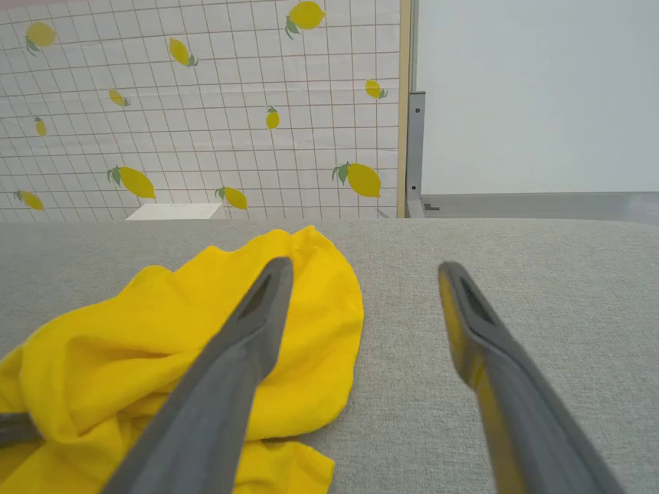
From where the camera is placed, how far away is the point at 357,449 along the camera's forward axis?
201mm

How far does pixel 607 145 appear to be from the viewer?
0.973 m

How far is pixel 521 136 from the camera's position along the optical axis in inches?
38.96

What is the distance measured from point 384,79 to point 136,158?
645 mm

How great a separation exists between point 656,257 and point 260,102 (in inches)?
30.36

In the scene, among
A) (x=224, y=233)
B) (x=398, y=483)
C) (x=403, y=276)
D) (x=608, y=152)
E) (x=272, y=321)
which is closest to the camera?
(x=272, y=321)

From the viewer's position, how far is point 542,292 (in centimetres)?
29.8

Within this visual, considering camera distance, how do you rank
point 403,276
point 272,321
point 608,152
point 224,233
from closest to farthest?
point 272,321 → point 403,276 → point 224,233 → point 608,152

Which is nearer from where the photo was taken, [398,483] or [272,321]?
[272,321]

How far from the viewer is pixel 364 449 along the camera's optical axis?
7.90 inches

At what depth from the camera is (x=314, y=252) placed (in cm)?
33.2

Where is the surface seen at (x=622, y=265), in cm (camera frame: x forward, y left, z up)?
(33.0, -27.1, -1.7)

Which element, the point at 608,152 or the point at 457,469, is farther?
the point at 608,152

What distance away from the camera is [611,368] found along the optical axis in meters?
0.232

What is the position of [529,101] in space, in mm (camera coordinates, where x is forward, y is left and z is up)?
(939, -524, 380)

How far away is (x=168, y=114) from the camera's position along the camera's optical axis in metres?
0.894

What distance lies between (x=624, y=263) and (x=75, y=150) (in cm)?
115.1

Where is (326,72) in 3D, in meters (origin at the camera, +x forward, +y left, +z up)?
(0.798, 0.004, 0.375)

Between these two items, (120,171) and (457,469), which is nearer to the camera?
(457,469)

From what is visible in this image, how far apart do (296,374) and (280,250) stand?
5.15 inches

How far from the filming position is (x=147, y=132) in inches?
36.47

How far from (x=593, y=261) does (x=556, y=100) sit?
2.596 ft

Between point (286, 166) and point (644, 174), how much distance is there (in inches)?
39.31
